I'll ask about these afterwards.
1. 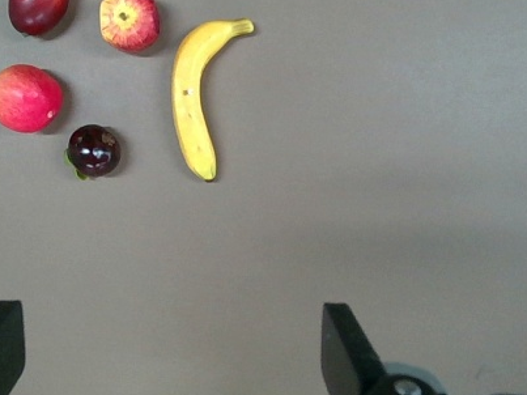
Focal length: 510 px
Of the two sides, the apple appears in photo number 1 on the left.
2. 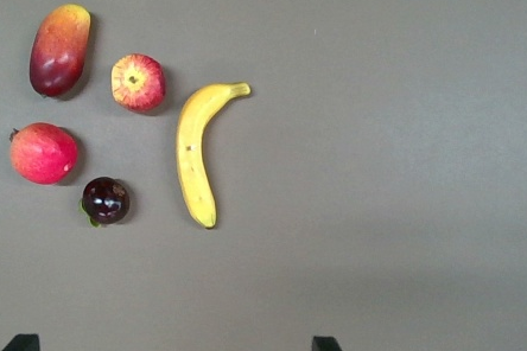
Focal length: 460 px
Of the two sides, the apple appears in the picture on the left.
